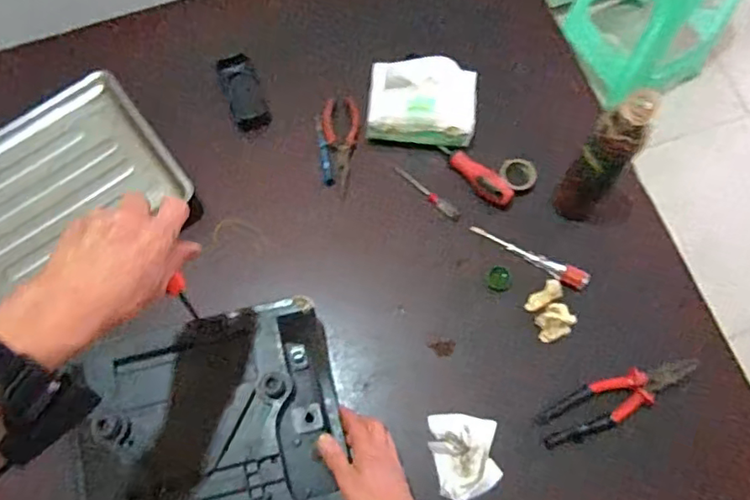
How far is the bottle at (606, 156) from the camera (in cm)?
69.1
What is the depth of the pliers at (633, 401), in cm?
69.8
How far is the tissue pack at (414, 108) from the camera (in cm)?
76.5
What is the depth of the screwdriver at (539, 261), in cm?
75.3
